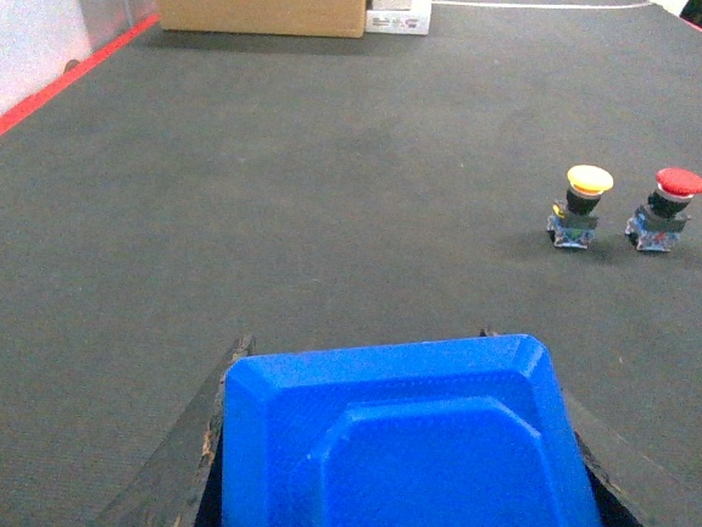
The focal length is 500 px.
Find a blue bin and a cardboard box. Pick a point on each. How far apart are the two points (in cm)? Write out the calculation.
Blue bin: pixel (449, 432), depth ≈ 6.1 cm
Cardboard box: pixel (413, 21), depth ≈ 106.0 cm
Offset across the image ≈ 54.1 cm
Depth offset = 106.0 − 6.1 = 99.9 cm
Total distance = √(offset across the image² + depth offset²) = √(54.1² + 99.9²) = 113.6 cm
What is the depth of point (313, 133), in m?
0.698
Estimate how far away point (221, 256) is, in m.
0.486
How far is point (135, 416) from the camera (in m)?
0.349
